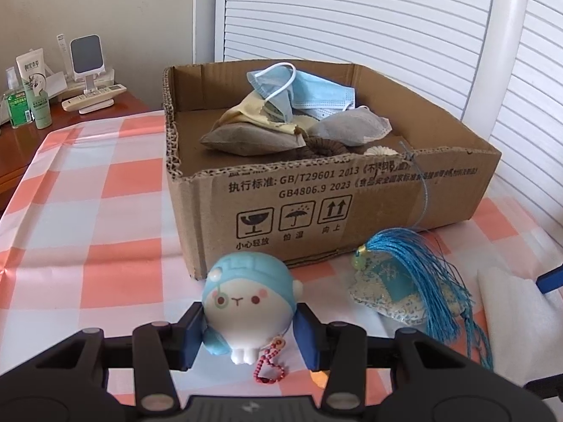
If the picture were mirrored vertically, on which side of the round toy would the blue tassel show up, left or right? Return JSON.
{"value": "right"}
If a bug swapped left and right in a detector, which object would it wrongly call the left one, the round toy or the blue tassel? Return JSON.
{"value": "the blue tassel"}
